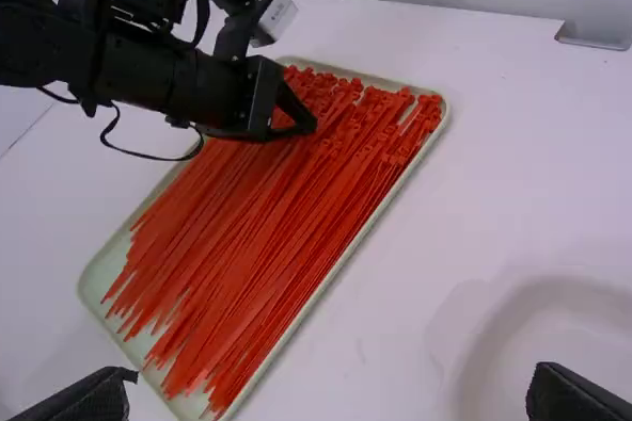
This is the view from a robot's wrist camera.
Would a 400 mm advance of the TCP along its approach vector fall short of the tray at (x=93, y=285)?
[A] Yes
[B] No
B
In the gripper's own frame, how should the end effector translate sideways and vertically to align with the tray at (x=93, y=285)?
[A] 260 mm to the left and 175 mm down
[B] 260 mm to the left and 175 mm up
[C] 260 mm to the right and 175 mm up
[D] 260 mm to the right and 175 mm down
A
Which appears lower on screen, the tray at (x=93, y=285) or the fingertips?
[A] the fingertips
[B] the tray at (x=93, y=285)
A
